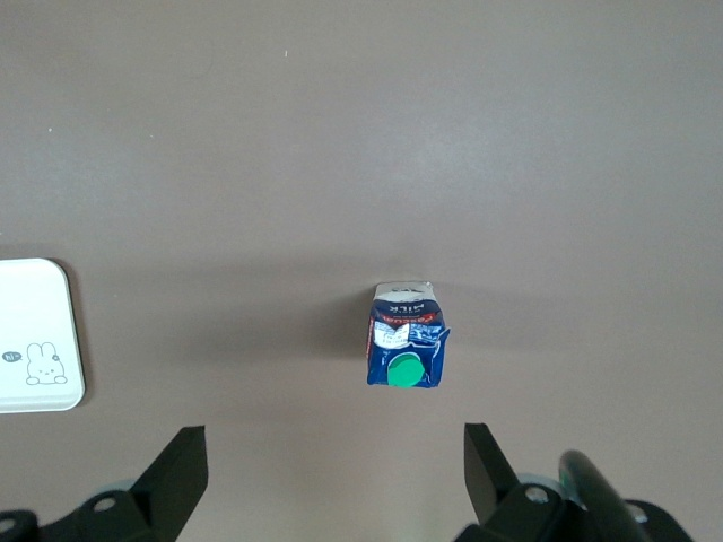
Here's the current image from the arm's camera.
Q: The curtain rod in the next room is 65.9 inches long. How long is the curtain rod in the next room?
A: The curtain rod is 65.9 inches long.
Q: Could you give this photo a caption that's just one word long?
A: Carton
Q: How far is pixel column 682, row 230 from the milk at column 404, row 350?
A: Measured in 3D, the distance from pixel column 682, row 230 to the milk at column 404, row 350 is 16.9 inches.
Q: Measured from the camera, is the milk at column 404, row 350 farther than pixel column 246, row 241?
A: No
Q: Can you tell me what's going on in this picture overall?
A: A small blue and white carton with a green cap sits on a plain grey surface. Part of a white, rounded object with a bunny drawing shows at the left edge. Two black gripper fingers reach in from the bottom.
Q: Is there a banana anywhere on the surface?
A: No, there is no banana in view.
